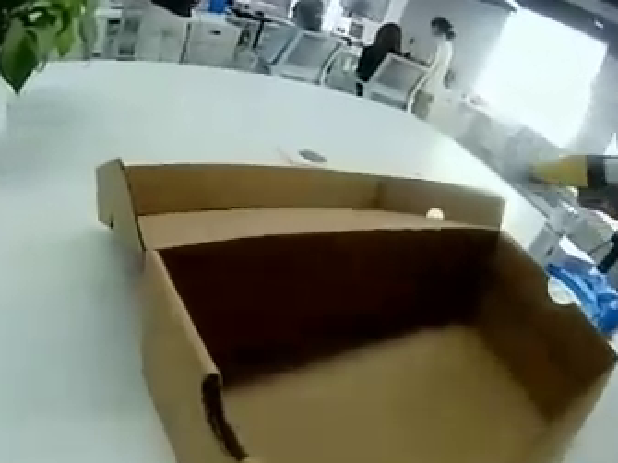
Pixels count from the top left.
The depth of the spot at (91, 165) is 37 cm.
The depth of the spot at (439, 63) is 309 cm.
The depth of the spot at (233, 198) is 30 cm.
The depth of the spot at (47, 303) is 21 cm.
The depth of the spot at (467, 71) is 442 cm.
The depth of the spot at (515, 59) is 398 cm.
